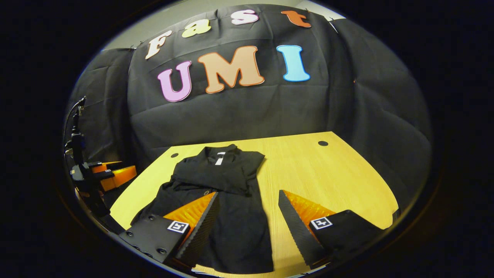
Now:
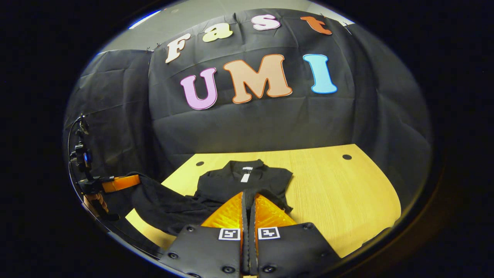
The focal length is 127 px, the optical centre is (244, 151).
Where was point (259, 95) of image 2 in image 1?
[231, 85]
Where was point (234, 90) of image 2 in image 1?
[207, 81]
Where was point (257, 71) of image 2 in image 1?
[230, 62]
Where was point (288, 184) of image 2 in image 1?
[260, 166]
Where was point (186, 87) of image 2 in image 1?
[163, 80]
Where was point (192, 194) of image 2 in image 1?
[168, 180]
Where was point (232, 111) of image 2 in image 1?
[206, 101]
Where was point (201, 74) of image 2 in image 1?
[177, 67]
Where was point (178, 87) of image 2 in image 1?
[155, 81]
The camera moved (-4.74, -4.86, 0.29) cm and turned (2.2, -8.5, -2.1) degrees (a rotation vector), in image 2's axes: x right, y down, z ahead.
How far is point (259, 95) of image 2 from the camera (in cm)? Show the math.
Same point in image 1: (231, 85)
Lens distortion: too large to triangulate
Depth by eye ≈ 66.6 cm
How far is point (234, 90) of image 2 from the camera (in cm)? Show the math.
Same point in image 1: (207, 81)
Lens distortion: too large to triangulate
Depth by eye ≈ 68.1 cm
